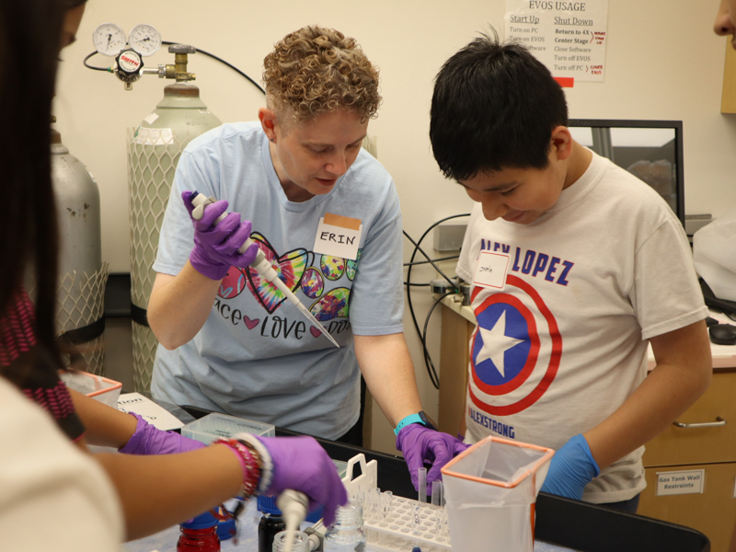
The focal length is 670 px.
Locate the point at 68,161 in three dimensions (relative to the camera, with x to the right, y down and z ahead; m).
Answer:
(-0.90, -0.35, 2.03)

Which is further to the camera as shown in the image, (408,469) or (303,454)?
(408,469)

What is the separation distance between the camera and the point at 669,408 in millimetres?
1164

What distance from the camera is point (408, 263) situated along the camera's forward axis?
2.60 metres

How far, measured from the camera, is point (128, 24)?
90.3 inches

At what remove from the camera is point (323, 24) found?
7.92 feet

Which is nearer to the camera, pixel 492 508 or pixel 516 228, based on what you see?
pixel 492 508

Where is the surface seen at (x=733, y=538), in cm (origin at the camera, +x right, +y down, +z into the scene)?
(36, 26, 65)

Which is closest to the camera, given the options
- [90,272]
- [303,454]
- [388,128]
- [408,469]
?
[303,454]

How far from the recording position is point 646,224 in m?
1.13

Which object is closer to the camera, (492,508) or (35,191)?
(35,191)

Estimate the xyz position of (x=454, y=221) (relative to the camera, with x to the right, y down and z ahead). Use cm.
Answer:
(33, -21, 260)

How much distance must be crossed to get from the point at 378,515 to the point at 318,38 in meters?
0.88

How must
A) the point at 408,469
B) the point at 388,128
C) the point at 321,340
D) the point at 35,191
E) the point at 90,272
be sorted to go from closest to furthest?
1. the point at 35,191
2. the point at 408,469
3. the point at 321,340
4. the point at 90,272
5. the point at 388,128

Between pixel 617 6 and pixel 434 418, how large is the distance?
5.79 feet

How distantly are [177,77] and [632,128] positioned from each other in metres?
1.60

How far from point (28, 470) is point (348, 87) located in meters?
1.03

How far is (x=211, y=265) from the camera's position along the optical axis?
1.28 m

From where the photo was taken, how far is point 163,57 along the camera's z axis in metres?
2.33

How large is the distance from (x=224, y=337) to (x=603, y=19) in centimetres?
198

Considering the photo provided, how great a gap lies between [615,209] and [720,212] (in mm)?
1920

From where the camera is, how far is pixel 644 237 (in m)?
1.12

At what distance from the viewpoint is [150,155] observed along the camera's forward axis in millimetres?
2038
